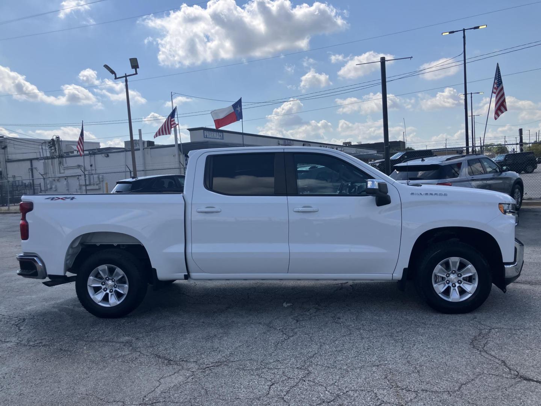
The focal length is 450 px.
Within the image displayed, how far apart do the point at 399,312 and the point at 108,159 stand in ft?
123

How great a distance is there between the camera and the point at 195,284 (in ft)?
23.1

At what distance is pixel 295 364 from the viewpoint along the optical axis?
3.98 metres

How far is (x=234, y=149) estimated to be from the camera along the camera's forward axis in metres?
5.46

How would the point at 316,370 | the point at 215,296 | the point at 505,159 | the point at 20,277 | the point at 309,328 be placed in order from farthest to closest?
the point at 505,159, the point at 20,277, the point at 215,296, the point at 309,328, the point at 316,370

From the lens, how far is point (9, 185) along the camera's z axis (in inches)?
1547

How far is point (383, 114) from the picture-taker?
1606 cm

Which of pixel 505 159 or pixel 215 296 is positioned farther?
pixel 505 159

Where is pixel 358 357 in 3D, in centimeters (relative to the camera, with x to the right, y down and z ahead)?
(81, 141, 406)

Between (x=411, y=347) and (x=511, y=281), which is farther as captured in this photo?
(x=511, y=281)

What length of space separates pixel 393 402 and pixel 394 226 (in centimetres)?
217

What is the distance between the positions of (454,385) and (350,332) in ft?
4.41

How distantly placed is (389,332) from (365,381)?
3.63 ft

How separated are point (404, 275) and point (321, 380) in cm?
191

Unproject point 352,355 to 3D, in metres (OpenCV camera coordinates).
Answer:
(0.76, 1.41, 4.11)

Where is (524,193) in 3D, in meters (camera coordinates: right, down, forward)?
(9.25, -0.34, 16.23)

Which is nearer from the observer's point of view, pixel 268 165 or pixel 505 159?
pixel 268 165

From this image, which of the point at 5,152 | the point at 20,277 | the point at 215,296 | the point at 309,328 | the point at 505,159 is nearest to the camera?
the point at 309,328

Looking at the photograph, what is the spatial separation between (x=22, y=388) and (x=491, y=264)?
196 inches

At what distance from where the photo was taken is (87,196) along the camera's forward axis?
5344mm

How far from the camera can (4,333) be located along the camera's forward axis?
518cm

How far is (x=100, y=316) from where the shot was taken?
5.40 metres

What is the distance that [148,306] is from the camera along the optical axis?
19.5 ft
